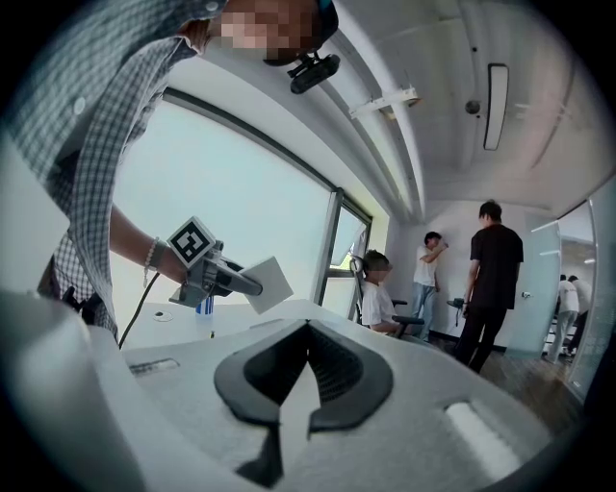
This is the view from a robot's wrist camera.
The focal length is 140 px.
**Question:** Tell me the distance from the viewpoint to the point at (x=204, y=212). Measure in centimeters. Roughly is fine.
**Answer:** 75 centimetres

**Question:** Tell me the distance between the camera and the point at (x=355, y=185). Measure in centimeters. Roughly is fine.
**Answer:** 134 centimetres

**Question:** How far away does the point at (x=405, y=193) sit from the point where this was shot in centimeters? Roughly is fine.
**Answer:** 158 centimetres

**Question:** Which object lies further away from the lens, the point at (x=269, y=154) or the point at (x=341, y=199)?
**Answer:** The point at (x=341, y=199)

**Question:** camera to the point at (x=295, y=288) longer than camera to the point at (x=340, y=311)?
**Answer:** No

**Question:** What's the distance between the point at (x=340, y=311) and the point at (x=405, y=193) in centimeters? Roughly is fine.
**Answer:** 186 centimetres

